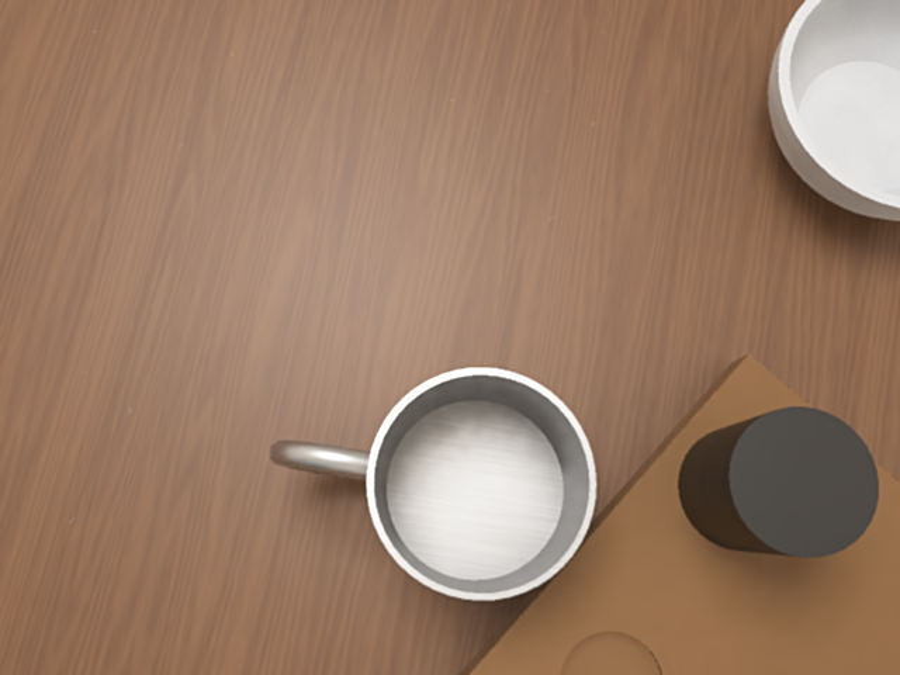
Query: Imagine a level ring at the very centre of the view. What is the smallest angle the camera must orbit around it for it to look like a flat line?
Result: 78°
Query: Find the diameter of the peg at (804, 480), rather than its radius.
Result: 2.0 in
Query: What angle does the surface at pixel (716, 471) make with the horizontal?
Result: 90°
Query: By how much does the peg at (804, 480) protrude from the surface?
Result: 2.6 in
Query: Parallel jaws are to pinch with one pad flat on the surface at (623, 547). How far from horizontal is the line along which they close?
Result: 90°
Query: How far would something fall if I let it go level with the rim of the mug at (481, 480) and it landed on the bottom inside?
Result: 2.7 in
